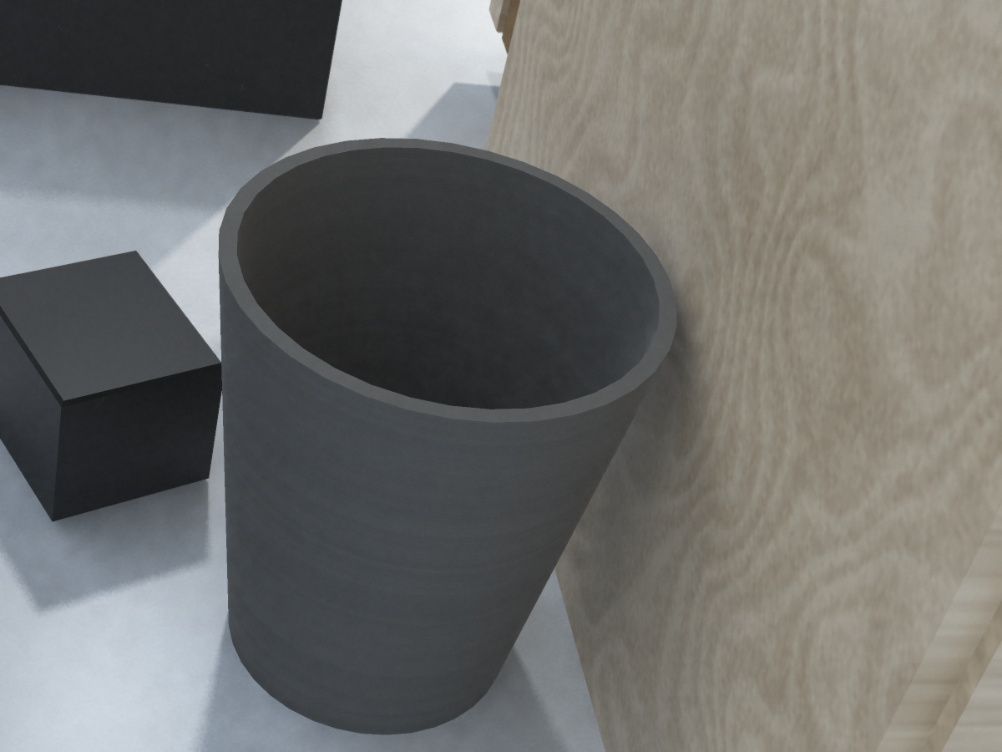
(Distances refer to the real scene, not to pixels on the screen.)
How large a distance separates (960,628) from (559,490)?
0.086 meters

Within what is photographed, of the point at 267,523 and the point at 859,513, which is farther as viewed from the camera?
the point at 267,523

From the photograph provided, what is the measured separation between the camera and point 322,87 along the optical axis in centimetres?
49.6

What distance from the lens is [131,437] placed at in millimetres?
367

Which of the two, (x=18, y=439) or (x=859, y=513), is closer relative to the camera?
(x=859, y=513)

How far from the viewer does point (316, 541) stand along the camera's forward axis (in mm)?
311

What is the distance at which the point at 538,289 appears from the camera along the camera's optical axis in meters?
0.348

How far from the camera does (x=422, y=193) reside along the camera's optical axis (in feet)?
1.129

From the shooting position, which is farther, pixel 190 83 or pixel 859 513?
pixel 190 83

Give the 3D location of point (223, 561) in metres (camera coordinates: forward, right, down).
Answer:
(0.372, -0.055, 0.036)

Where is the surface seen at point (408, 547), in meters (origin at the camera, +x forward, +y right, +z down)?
(0.306, -0.015, 0.028)

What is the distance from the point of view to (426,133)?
50.9 centimetres

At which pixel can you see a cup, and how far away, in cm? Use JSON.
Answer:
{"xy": [393, 490], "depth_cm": 29.6}

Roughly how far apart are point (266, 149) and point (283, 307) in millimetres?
156

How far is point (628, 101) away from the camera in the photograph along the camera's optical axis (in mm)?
357

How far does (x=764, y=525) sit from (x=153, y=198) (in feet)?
0.734

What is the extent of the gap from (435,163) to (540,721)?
107 mm

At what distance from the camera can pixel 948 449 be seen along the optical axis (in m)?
0.234
